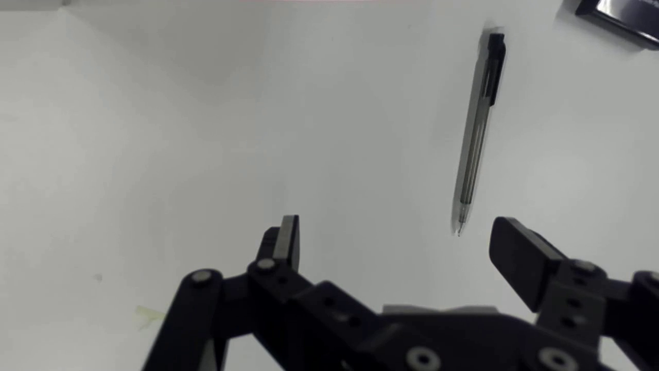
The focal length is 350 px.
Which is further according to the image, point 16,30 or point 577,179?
point 577,179

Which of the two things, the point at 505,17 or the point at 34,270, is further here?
the point at 34,270

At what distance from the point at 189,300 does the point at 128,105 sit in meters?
0.187

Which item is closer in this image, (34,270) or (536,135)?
(536,135)

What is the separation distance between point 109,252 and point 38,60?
143 mm

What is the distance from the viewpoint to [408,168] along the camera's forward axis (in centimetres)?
26.1

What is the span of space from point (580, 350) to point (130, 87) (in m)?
0.259

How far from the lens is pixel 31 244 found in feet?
0.888

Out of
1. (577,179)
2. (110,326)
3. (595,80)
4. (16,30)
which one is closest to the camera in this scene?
(16,30)

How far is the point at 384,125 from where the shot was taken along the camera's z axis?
0.248 m

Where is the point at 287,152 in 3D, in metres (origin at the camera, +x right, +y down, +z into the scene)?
(-0.027, -0.023, 0.252)

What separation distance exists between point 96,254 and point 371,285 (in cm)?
22.2

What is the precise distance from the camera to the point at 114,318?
0.301 meters

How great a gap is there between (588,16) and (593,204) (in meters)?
0.142

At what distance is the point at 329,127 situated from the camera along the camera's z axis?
0.247 metres

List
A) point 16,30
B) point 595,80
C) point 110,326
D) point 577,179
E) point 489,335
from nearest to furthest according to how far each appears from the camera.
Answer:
point 489,335, point 16,30, point 595,80, point 577,179, point 110,326

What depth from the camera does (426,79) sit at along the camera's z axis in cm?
23.7

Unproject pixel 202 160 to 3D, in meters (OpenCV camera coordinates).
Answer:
(-0.087, -0.017, 0.252)

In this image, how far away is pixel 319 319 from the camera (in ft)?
0.272

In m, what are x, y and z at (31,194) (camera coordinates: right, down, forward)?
(-0.212, 0.007, 0.255)

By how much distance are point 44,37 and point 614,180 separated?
0.409 meters

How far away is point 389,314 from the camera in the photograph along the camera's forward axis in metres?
0.088

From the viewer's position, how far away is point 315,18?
0.724ft
